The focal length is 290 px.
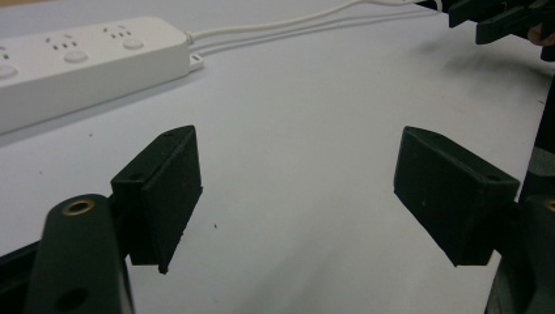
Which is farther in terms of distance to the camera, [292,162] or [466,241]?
[292,162]

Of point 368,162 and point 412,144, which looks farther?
point 368,162

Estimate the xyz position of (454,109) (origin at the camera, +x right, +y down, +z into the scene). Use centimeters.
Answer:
(17.5, -4.7, 27.8)

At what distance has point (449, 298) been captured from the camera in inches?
5.61

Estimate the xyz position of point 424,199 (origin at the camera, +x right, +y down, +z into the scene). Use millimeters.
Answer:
(47, 14, 91)

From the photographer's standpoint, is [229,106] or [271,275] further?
[229,106]

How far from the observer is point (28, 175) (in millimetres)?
166

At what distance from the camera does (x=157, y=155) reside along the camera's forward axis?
85 millimetres

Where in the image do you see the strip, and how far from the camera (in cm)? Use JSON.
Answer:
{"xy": [80, 62], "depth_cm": 19.8}

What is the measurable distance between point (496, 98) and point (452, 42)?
0.15m

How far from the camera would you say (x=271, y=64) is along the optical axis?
302mm

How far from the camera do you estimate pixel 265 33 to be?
0.36 meters

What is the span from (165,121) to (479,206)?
203 millimetres

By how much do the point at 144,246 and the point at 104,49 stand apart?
20.0 cm

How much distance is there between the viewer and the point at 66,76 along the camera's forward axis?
189mm

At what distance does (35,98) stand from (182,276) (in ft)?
0.51

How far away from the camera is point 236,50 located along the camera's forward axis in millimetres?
314

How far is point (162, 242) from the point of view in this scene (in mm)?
78
